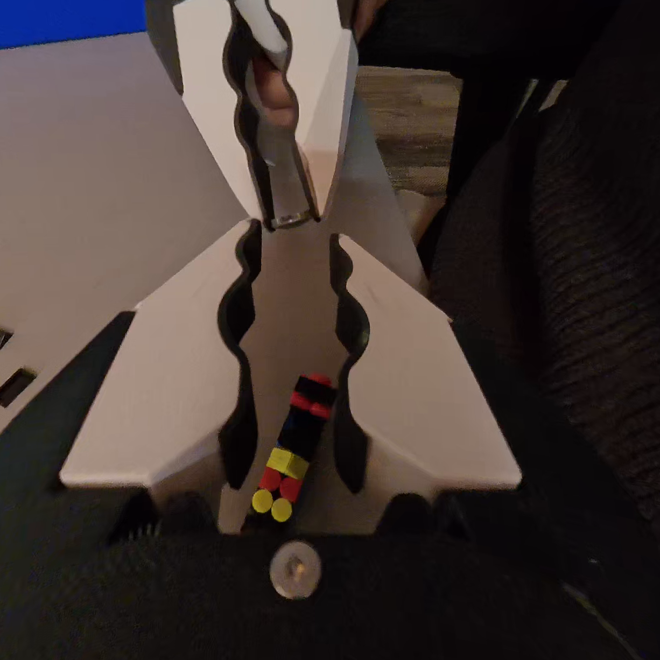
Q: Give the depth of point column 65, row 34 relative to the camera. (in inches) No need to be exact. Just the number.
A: 11
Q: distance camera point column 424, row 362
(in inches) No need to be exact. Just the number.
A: 3
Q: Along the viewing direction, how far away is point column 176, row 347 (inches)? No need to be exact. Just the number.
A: 3
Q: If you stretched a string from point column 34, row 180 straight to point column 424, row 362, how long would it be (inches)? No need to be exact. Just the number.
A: 10
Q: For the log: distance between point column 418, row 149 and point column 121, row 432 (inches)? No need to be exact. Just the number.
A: 59
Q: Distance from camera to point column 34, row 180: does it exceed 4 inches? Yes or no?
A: yes
